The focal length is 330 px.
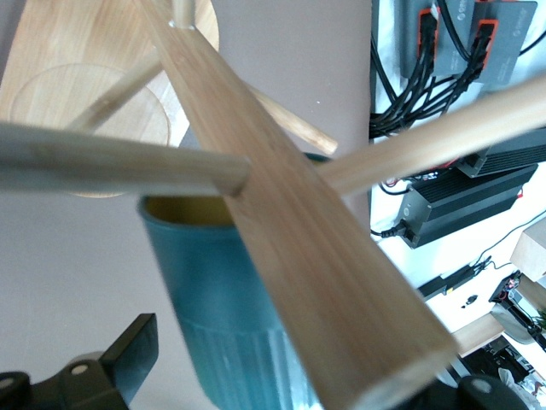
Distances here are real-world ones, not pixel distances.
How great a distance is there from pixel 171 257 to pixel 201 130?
0.134ft

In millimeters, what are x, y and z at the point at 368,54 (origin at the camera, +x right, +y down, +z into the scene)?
(99, -164, 350)

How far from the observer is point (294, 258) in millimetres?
69

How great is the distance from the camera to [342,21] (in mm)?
315

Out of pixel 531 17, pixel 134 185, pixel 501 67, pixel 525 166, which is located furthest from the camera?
pixel 525 166

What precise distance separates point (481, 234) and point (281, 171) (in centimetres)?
93.4

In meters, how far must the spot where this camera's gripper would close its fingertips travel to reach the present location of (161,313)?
0.39

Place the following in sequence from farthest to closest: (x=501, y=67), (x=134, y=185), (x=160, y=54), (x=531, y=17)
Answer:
(x=501, y=67)
(x=531, y=17)
(x=160, y=54)
(x=134, y=185)

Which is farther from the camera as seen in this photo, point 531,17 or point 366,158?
point 531,17

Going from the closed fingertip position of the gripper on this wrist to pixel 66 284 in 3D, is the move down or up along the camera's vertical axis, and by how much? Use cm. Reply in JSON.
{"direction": "down", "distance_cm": 2.7}

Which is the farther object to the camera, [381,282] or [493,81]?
[493,81]

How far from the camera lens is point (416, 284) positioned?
0.89 m

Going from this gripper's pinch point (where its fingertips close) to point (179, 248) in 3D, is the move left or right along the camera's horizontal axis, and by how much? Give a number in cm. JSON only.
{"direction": "left", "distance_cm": 1.8}

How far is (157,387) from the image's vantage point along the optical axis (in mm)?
662

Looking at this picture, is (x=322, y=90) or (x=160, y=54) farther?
(x=322, y=90)

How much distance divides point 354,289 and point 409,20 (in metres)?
0.36

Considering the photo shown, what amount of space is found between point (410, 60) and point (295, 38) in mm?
140

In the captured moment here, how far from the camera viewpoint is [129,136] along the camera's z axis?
29.4 cm

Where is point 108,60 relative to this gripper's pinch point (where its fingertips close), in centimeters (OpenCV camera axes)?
(-11.7, -17.5, 8.5)

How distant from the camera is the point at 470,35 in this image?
35.0cm

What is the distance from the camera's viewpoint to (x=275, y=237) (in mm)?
73

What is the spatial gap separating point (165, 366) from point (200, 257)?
0.62m

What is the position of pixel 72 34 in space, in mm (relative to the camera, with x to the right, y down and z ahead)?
(-142, -122, 230)

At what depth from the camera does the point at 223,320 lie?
105mm

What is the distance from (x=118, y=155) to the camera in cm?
5.7

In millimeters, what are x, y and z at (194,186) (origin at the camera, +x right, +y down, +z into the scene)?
(-18, -5, 73)

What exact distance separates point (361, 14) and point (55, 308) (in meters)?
0.48
